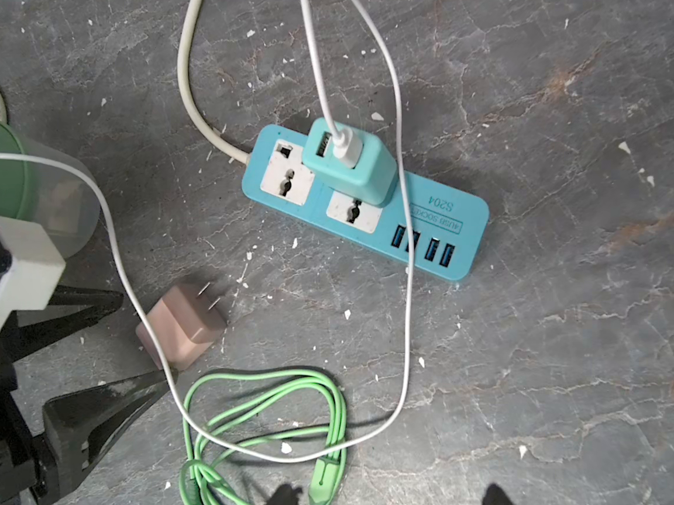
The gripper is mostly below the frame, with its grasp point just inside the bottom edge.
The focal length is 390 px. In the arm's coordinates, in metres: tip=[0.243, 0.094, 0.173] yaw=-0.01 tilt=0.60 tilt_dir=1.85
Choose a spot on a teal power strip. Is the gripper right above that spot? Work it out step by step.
Teal power strip: pixel (279, 183)
Where the gripper would land: (445, 390)
Gap right in the picture: about -0.103 m
Gap up in the picture: about 0.124 m
Picture right, in the arm's axes = (cos(yaw), sin(yaw)) = (cos(-0.01), sin(-0.01)) = (1.000, -0.010)
Picture up, in the arm's axes = (-sin(yaw), cos(yaw)) = (0.010, 1.000)
Move = gap right * picture right + gap up * picture up = -0.103 * (1.000, -0.010) + 0.124 * (0.010, 1.000) = (-0.102, 0.125) m
New position = tip + move = (0.243, 0.094) + (-0.102, 0.125) = (0.141, 0.219) m
Distance to move = sqrt((-0.102)^2 + 0.125^2) = 0.161 m
Lined up (within 0.02 m)? 0.161 >= 0.02, so no
